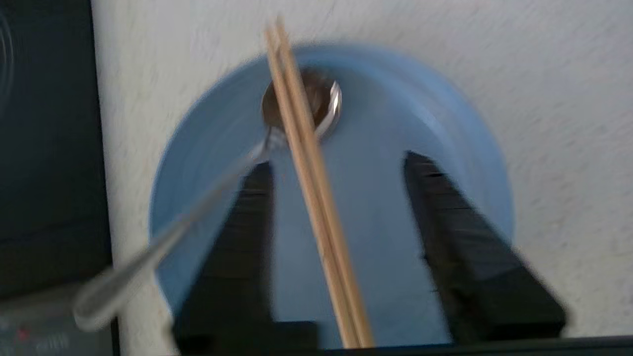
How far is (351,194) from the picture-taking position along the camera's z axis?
21.1 centimetres

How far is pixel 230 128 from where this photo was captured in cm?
22.5

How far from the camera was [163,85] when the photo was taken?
0.242 metres

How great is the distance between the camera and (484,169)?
19.0 centimetres

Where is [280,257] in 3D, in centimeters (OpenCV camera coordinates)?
(-2.2, 4.7, 20.4)

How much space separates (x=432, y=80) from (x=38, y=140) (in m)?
0.282

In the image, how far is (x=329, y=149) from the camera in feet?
0.718

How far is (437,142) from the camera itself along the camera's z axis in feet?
0.653

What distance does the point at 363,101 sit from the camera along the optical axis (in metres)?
0.221

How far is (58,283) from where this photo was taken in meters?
0.213

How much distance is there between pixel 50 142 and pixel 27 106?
0.125ft

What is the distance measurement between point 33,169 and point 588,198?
1.235 feet

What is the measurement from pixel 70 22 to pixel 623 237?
42.0 centimetres

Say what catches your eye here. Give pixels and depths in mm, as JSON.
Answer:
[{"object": "shallow matte blue plate", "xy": [386, 207], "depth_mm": 206}, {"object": "slim silver metal spoon", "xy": [326, 106], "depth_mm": 211}]

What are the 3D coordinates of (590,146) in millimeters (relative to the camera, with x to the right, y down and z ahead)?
(177, -24, 204)
